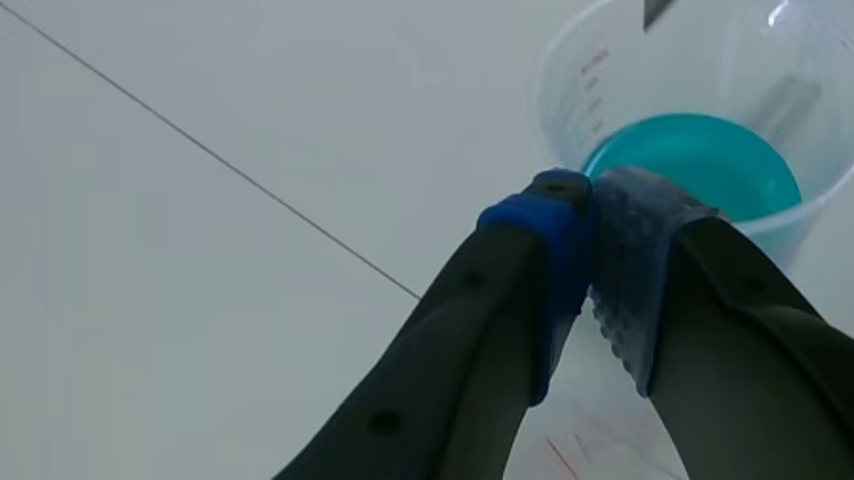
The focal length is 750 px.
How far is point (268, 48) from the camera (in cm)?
37.9
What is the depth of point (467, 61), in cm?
35.6
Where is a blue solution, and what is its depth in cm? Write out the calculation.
Location: (722, 162)
Edge pixels: (614, 135), (799, 192)
Size in the image = sqrt((799 - 614)^2 + (192 - 135)^2) = 194 px
Actual size: about 6.7 cm
Depth = focal length * actual size / size in the image = 750 * 6.7 / 194 = 25.9 cm
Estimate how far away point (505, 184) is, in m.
0.316
